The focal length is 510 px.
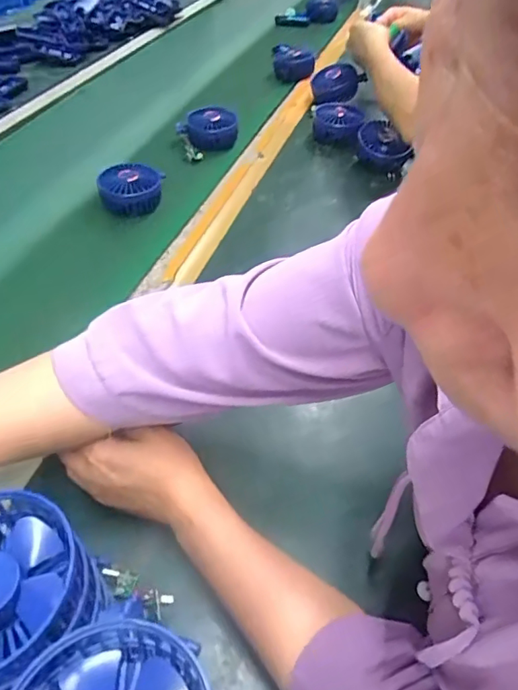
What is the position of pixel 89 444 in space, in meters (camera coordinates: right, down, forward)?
(-0.128, 0.075, 0.390)

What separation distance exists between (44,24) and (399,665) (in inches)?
51.89

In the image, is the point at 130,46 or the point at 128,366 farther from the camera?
the point at 130,46

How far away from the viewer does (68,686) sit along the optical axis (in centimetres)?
24.5

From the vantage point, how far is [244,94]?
3.471ft

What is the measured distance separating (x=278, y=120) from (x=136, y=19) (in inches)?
22.51

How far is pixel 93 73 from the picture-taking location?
1064 mm

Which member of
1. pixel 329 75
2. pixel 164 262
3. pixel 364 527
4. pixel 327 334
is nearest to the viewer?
pixel 327 334

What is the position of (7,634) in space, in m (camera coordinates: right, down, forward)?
(-0.125, 0.144, 0.256)

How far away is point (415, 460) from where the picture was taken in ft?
0.80

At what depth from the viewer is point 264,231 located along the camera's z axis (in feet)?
2.30

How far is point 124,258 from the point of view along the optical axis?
795mm

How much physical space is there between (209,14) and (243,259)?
1.06 metres

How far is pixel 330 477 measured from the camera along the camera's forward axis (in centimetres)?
45.9

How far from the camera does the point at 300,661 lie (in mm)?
309

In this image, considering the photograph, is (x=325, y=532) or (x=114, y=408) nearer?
(x=114, y=408)

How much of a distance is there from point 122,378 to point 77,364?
3.7 centimetres

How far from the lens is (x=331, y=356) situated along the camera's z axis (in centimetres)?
33.5

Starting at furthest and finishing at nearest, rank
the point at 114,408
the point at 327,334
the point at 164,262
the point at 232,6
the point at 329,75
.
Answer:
the point at 232,6
the point at 329,75
the point at 164,262
the point at 114,408
the point at 327,334

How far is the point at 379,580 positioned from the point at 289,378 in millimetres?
188

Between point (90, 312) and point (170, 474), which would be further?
point (90, 312)

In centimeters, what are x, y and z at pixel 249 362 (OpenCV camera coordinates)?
(-0.6, 1.1, 33.7)

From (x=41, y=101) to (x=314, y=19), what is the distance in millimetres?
794
